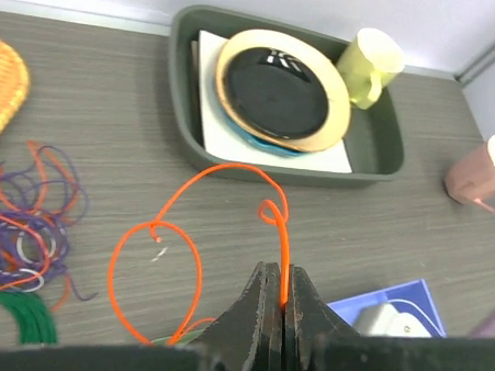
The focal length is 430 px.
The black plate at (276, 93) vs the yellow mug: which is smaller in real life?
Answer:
yellow mug
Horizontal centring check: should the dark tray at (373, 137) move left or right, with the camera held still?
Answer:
left
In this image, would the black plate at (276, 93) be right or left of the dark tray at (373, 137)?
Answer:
left
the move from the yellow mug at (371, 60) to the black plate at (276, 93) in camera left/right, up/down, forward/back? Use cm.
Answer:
13.5 to the left / 5.5 down / 2.4 back
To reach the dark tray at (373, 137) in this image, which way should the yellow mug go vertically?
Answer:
down
